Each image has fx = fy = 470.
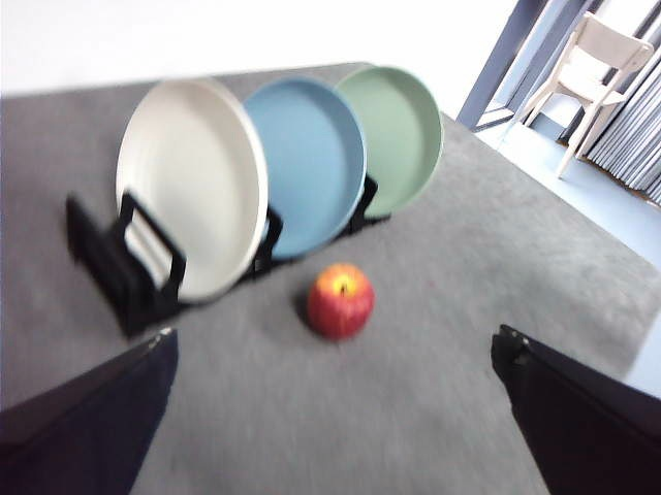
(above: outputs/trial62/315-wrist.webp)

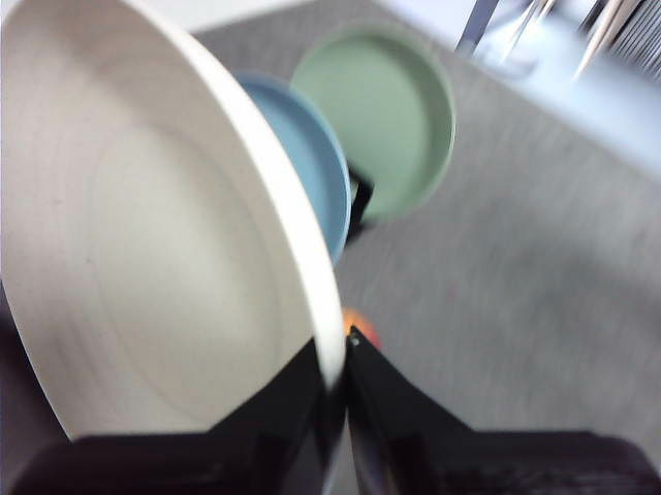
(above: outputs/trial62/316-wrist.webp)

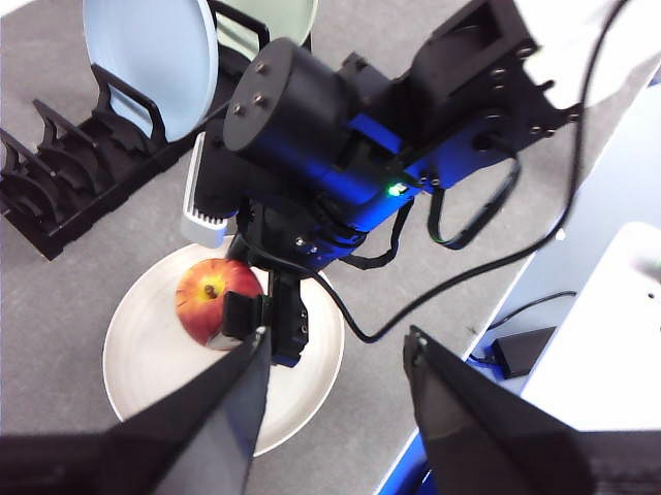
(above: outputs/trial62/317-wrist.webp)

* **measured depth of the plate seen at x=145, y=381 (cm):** 39.3
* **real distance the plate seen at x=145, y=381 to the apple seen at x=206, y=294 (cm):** 10.4
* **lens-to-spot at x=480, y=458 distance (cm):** 8.3
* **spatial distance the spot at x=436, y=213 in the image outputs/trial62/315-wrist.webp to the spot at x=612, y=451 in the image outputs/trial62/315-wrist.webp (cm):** 66.6
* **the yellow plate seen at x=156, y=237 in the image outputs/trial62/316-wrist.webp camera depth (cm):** 18.3
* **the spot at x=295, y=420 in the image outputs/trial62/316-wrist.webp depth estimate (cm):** 8.3
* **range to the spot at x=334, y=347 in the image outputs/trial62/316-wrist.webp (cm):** 10.6
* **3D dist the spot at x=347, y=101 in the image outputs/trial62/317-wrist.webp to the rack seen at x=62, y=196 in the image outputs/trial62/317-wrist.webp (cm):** 38.1
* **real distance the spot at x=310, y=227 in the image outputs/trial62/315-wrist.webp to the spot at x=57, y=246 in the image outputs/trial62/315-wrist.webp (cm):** 26.5
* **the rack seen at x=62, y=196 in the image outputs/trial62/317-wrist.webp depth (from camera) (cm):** 47.1
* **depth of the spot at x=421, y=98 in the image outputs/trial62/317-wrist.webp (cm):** 21.3
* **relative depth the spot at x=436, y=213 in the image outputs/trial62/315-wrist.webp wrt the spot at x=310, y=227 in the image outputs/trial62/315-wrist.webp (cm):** 21.2
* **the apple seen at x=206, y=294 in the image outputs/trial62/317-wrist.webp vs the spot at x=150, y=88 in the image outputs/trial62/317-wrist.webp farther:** spot at x=150, y=88 in the image outputs/trial62/317-wrist.webp
